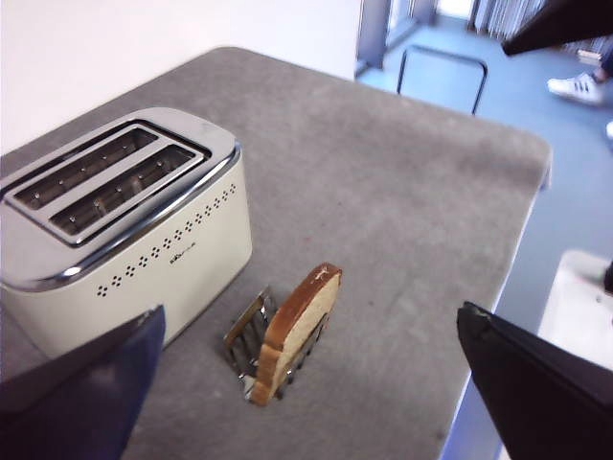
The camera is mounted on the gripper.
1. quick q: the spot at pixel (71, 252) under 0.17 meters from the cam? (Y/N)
N
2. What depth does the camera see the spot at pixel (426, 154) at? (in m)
0.750 meters
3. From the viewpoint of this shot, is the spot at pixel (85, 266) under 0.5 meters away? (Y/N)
Y
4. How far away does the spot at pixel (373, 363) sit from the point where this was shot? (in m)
0.466 meters
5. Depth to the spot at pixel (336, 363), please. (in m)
0.093 meters
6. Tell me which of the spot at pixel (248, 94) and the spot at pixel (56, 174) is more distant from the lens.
the spot at pixel (248, 94)
